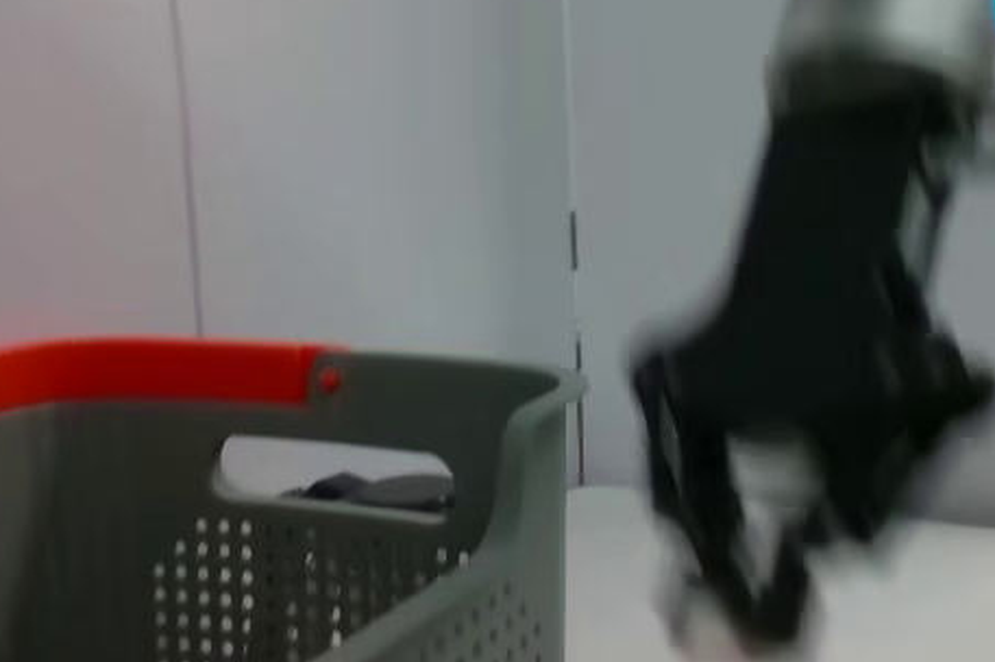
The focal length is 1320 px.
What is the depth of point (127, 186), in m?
0.593
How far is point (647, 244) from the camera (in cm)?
96.2
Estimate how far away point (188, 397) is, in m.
0.532
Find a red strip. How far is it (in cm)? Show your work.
Position in the image: (70, 371)
Edge pixels: (124, 339), (128, 398)
Span in the image = sqrt((128 - 124)^2 + (398 - 339)^2) = 59 px
Physical span: about 2.4 cm
Depth = focal length * physical span / span in the image = 1320 * 2.4 / 59 = 53.7 cm
